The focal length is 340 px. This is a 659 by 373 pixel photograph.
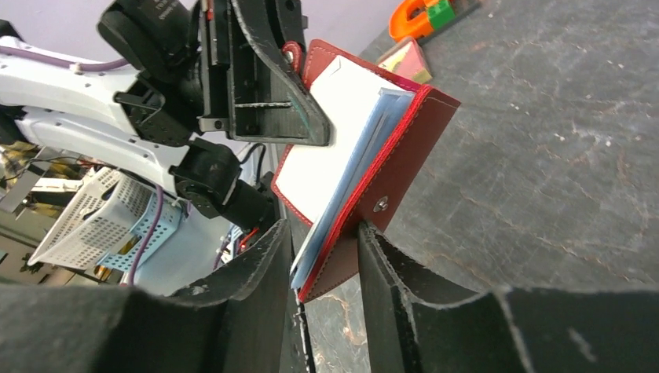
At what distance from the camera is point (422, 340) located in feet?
0.173

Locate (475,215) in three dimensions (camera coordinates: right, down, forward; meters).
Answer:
(0.123, 0.024, 0.285)

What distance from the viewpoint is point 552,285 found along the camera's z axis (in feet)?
0.716

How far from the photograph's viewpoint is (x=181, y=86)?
0.306m

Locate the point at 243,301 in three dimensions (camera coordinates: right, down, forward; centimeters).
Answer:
(-1.7, 2.2, 6.5)

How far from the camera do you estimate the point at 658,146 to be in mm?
222

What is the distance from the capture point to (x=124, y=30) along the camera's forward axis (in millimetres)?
256

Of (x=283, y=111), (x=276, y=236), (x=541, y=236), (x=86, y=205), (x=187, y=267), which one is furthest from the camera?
(x=86, y=205)

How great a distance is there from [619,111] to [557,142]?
0.142 feet

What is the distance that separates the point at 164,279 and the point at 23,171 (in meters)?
0.369

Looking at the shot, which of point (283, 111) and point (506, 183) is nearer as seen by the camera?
point (283, 111)

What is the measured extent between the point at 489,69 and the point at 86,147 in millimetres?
491

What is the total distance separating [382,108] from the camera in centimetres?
14.3

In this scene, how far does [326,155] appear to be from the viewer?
0.189 metres

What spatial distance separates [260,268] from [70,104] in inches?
15.06

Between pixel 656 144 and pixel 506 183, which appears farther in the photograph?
pixel 506 183

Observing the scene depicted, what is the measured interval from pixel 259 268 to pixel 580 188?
248 millimetres

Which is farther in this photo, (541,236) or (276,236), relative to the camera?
(541,236)

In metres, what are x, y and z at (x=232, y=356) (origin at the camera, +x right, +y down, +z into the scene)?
(-0.018, 0.031, 0.061)

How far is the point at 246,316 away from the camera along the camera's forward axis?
0.219ft

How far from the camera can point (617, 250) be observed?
205mm

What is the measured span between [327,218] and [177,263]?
63.7cm

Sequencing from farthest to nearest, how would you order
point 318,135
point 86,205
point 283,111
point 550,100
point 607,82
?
point 86,205 > point 550,100 > point 607,82 > point 283,111 > point 318,135
